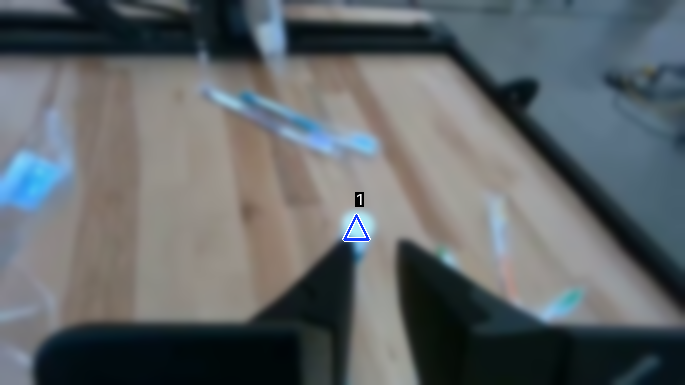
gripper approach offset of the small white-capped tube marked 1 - 11.4 cm
